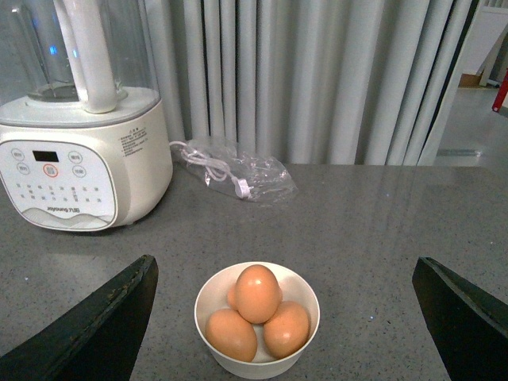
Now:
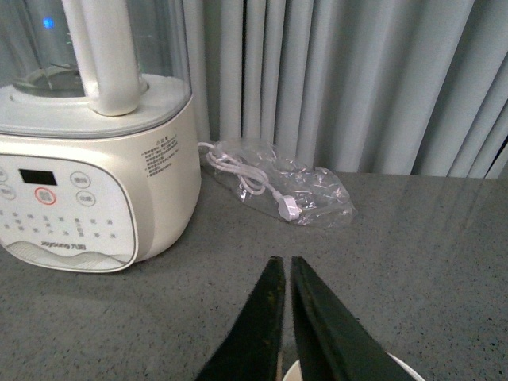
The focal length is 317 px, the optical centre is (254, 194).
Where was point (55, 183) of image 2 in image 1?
[57, 160]
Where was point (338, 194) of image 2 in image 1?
[282, 176]
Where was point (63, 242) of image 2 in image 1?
[63, 207]
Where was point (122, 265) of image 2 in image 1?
[106, 224]
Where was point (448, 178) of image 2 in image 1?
[385, 166]
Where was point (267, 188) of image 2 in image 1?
[227, 175]
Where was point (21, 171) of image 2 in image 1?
[34, 152]
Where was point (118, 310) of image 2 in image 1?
[104, 258]
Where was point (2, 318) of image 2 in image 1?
[19, 264]
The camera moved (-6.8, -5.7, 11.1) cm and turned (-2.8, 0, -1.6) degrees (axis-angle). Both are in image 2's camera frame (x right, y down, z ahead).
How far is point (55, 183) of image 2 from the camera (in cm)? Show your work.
In image 1: (57, 160)
Lens distortion: small
Without the rotation = (57, 160) rotated by (2.8, 0, 1.6) degrees = (57, 139)
Shift in y = 139 - 183 = -44 px
Pixels from centre = 139 - 194 = -55 px
Depth = (focal length * move down - pixels from centre * move ahead) / shift = (317 * (-5.7) - (-55) * 11.1) / (-44) = (-1806.9 - (-610.5)) / (-44) = -1196.4 / (-44) = 27.2 cm
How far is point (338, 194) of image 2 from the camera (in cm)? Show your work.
In image 1: (282, 176)
Lens distortion: small
Without the rotation = (282, 176) rotated by (2.8, 0, 1.6) degrees = (283, 161)
Shift in x = 283 - 338 = -55 px
Pixels from centre = 283 - 254 = 29 px
Depth = (focal length * move right - pixels from centre * move ahead) / shift = (317 * (-6.8) - 29 * 11.1) / (-55) = (-2155.6 - 321.9) / (-55) = -2477.5 / (-55) = 45.0 cm
